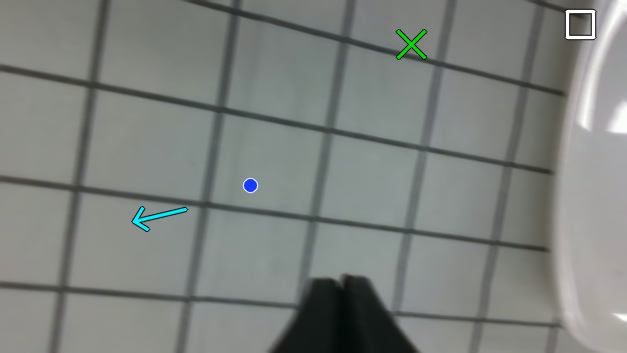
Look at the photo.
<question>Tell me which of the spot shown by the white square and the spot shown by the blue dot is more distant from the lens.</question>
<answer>It's the spot shown by the white square.</answer>
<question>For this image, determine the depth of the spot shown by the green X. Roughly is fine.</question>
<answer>Approximately 24 centimeters.</answer>
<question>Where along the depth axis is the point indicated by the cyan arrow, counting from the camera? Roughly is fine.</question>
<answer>The depth is 21 centimeters.</answer>
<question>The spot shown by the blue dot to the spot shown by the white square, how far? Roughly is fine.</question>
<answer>It comes to 19 centimeters.</answer>
